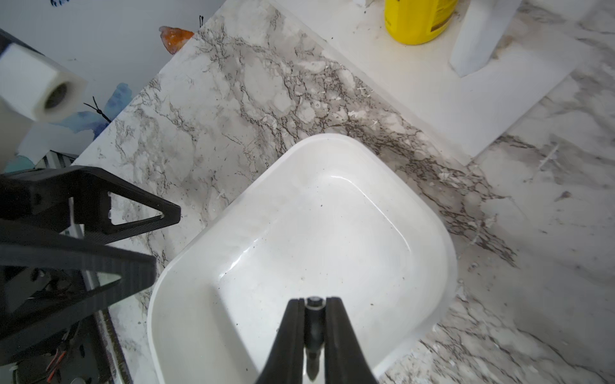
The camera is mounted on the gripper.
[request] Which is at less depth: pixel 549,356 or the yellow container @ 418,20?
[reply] Pixel 549,356
